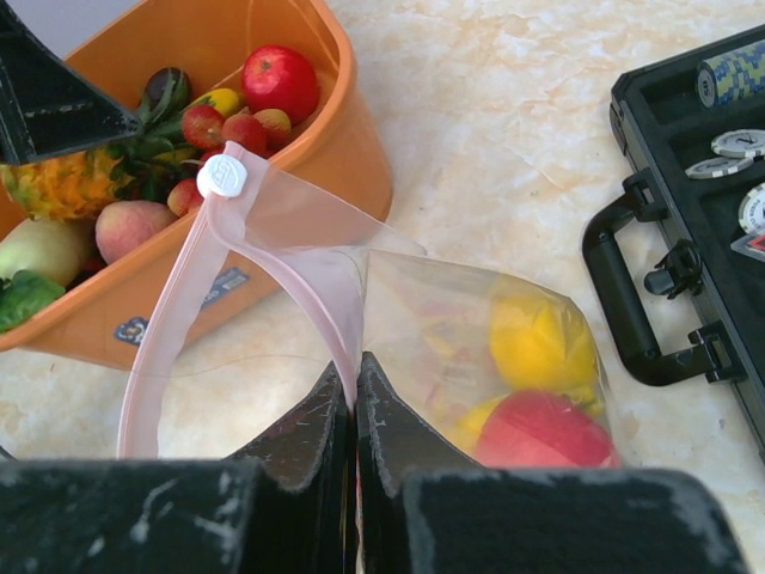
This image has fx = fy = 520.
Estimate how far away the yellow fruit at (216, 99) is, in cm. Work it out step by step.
Physical span ≈ 3.9 cm
Opposite edges: (203, 95), (242, 107)
Span in the image = sqrt((242 - 203)^2 + (107 - 95)^2) = 41 px
Distance = focal length * physical span / span in the image = 520 * 3.9 / 41 = 49.5 cm
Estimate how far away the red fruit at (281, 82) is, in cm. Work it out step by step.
Physical span ≈ 7.6 cm
Opposite edges: (243, 70), (318, 95)
Span in the image = sqrt((318 - 243)^2 + (95 - 70)^2) = 79 px
Distance = focal length * physical span / span in the image = 520 * 7.6 / 79 = 50.0 cm
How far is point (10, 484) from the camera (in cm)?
3.2
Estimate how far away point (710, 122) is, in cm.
36.8
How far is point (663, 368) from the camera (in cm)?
34.0
